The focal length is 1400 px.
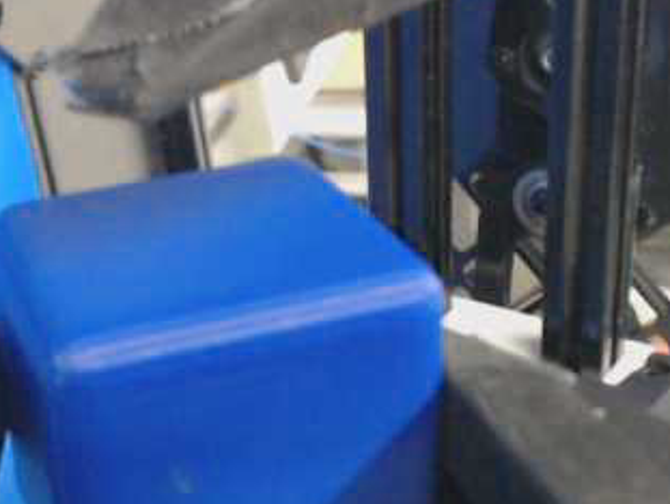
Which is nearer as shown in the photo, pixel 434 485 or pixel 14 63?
pixel 434 485

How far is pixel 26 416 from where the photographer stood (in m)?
0.137

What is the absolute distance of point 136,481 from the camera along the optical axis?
135 millimetres

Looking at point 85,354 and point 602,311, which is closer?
point 85,354

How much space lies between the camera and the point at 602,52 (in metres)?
0.208

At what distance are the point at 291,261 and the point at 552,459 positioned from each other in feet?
0.145

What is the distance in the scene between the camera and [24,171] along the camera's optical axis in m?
0.587

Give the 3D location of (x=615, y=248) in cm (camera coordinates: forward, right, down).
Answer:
(21.6, 4.2, 0.0)

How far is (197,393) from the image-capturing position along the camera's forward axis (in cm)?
13.5

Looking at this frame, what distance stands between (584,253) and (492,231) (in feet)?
0.074

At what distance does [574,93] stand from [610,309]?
0.109 ft

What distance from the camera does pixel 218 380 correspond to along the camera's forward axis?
0.444 ft

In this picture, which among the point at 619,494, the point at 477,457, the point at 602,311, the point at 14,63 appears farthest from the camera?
the point at 14,63

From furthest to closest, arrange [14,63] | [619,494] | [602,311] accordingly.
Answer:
1. [14,63]
2. [602,311]
3. [619,494]

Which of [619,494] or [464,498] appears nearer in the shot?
[619,494]

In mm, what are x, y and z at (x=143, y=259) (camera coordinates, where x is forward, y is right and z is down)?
(146, -20, 1)

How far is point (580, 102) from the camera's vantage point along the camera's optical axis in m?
0.211

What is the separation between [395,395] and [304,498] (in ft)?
0.047

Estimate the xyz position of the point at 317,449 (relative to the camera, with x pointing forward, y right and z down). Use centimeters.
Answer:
(14.1, -0.2, 2.0)

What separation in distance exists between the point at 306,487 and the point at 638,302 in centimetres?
10.4

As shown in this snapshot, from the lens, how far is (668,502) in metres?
0.098

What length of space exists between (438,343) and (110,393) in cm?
3.4

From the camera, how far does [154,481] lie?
13.6cm
